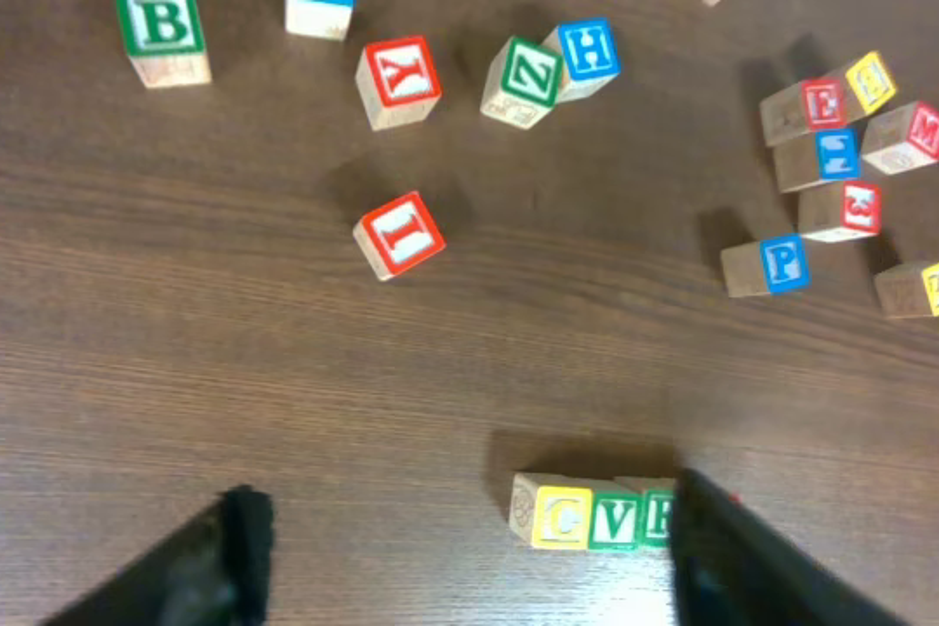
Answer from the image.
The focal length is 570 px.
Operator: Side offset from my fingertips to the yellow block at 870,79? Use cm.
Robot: right: 26.2 cm
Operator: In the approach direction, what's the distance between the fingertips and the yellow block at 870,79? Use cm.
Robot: 30.8 cm
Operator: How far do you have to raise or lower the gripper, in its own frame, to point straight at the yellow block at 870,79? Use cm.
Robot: up: 5.1 cm
